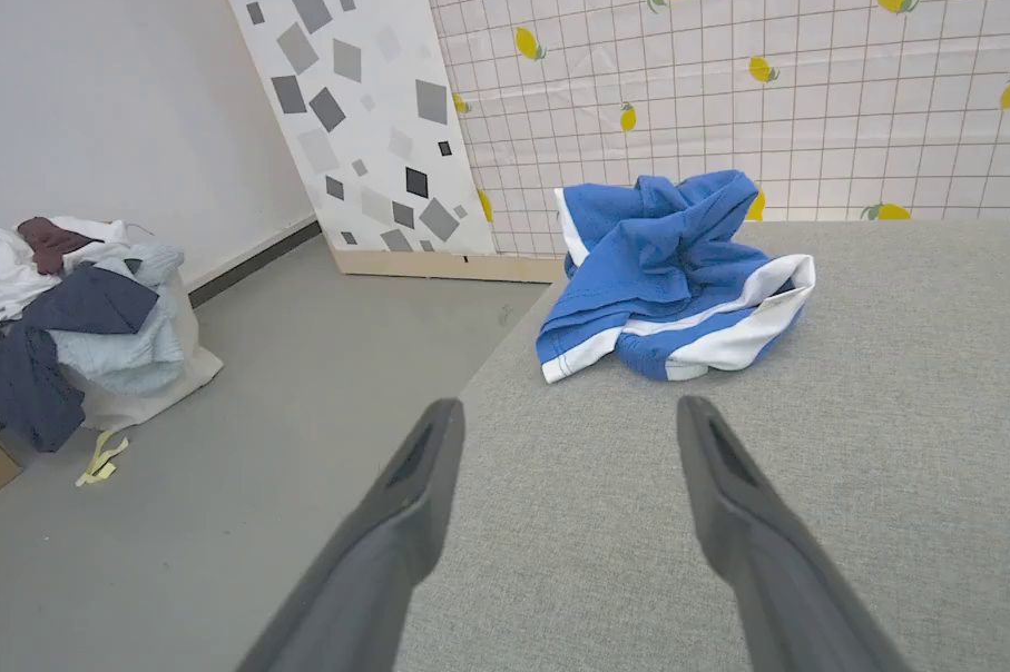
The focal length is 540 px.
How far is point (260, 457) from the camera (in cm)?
101.1
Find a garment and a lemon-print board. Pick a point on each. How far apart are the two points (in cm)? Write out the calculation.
Garment: at (679, 299), depth ≈ 37.8 cm
Lemon-print board: at (902, 108), depth ≈ 82.3 cm
Difference in the image plane ≈ 58.5 cm
Depth difference = 82.3 - 37.8 = 44.5 cm
Total distance = √(difference in the image plane² + depth difference²) = √(58.5² + 44.5²) = 73.5 cm
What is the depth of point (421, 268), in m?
1.45
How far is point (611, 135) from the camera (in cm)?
103.2
